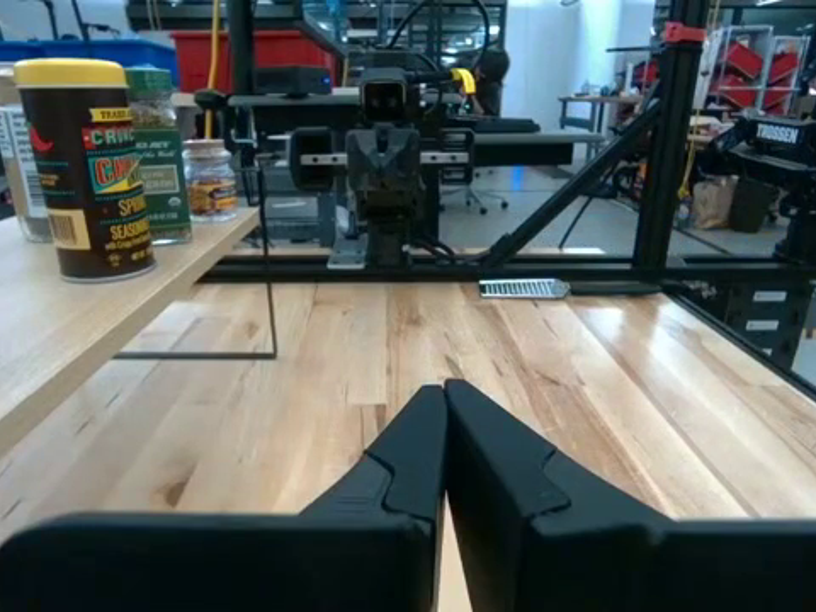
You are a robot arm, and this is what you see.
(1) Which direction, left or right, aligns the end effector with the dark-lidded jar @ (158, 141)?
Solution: Left.
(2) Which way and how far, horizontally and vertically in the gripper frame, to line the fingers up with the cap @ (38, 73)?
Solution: Left: 7.3 in, up: 2.9 in.
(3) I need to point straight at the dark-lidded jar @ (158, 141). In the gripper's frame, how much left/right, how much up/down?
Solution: Left: 6.5 in, up: 1.5 in.
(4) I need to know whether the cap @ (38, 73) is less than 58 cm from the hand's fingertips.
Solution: Yes.
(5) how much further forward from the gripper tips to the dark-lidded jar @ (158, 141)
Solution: Roughly 10.8 in.
